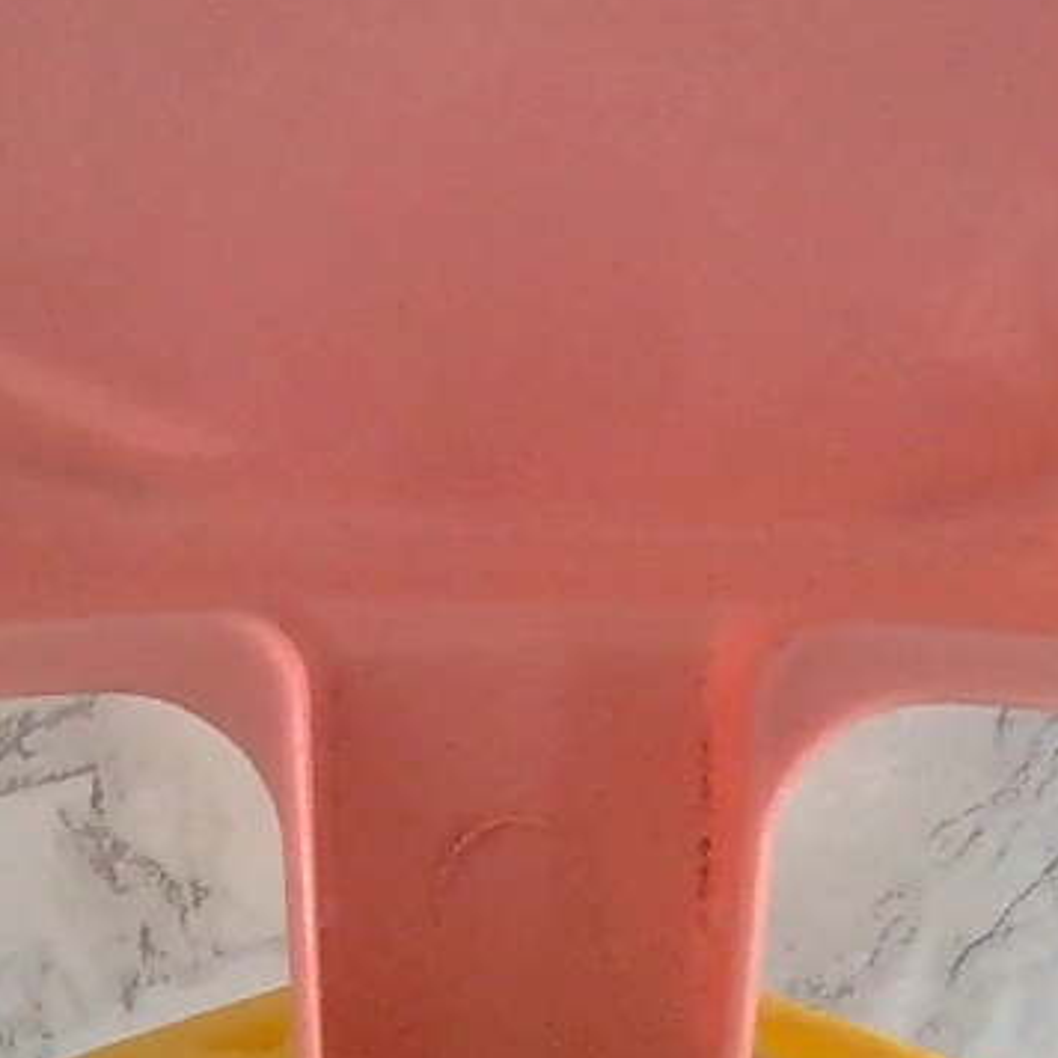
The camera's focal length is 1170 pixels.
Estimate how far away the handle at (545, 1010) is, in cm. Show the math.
True size ≈ 2.5 cm
Edges: (301, 1010), (750, 1010)
Size in the image = 750 - 301 = 449 px
Distance from the camera = focal length * true size / size in the image = 1170 * 2.5 / 449 = 6.5 cm
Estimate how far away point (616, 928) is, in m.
0.064
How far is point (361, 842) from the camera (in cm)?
6.3
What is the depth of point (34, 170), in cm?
8.7
